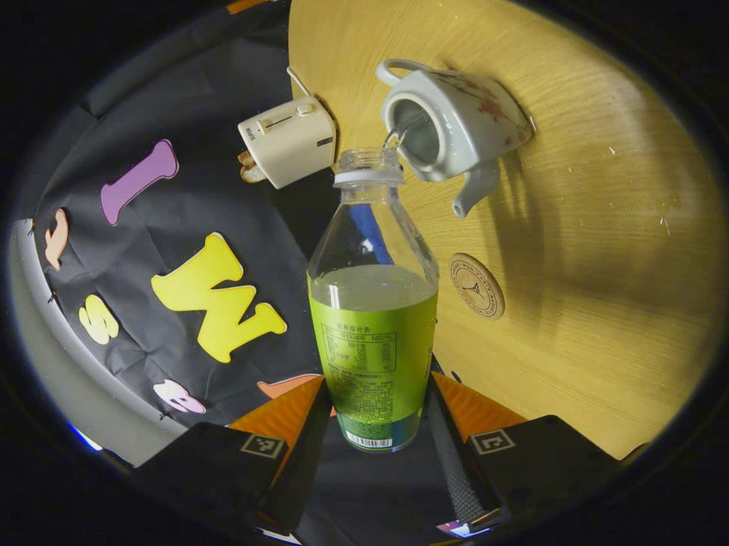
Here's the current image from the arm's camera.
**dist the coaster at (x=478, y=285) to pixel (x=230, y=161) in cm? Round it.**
62 cm

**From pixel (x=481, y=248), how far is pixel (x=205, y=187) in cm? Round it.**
60 cm

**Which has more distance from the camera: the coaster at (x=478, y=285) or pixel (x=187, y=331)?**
Pixel (x=187, y=331)

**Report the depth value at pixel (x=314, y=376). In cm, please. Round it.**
64 cm

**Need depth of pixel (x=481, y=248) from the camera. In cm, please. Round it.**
28 cm

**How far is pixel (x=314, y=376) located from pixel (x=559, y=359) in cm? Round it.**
62 cm

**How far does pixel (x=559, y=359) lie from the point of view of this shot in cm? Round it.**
22 cm

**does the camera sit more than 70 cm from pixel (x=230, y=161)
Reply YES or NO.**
NO

